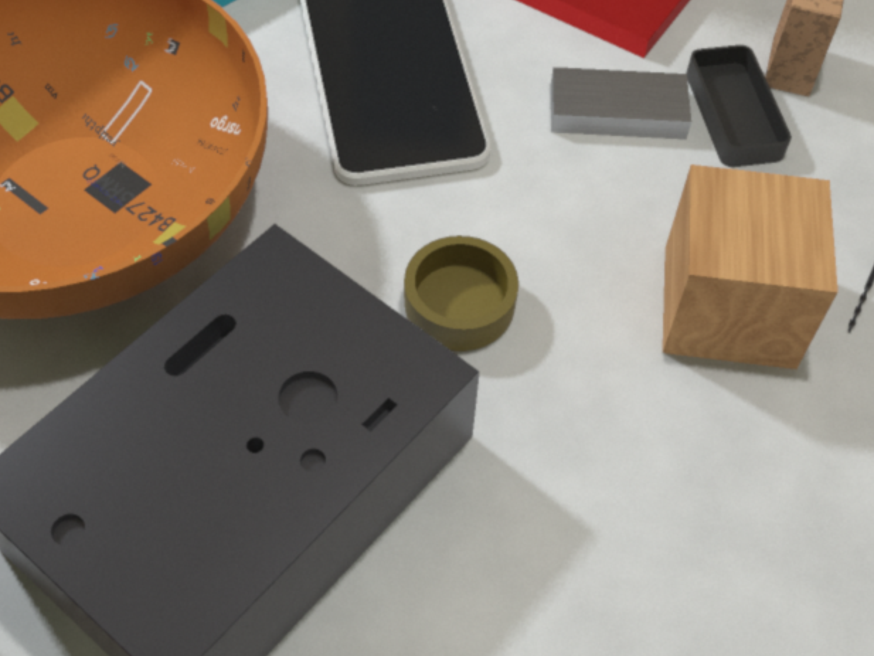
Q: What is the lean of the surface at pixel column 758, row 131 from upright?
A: 90°.
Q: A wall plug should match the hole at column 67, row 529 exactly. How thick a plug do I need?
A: 0.5 inches.
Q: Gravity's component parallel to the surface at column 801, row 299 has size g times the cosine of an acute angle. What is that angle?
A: 0°.
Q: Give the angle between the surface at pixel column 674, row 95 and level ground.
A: 0°.
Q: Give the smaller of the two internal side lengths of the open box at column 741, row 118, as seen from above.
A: 1.2 inches.
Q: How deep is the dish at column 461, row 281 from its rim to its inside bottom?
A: 0.6 inches.
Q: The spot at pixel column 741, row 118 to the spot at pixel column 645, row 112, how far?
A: 2.1 inches.
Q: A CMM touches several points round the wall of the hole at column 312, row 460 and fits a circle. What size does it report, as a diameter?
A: 0.4 inches.
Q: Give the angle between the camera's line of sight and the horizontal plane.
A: 57°.
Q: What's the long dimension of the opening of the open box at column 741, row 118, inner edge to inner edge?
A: 2.6 inches.
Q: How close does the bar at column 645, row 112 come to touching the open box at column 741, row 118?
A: 0.2 inches.
